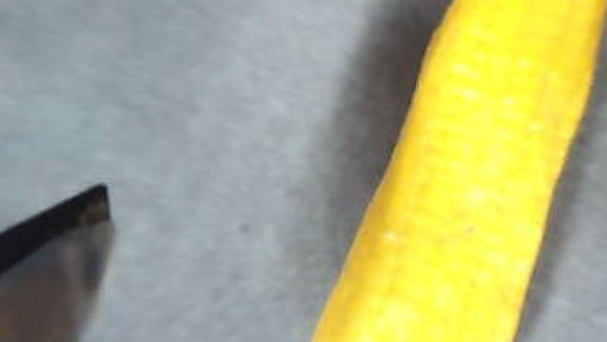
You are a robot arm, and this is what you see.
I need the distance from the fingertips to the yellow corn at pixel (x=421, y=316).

3.8 cm

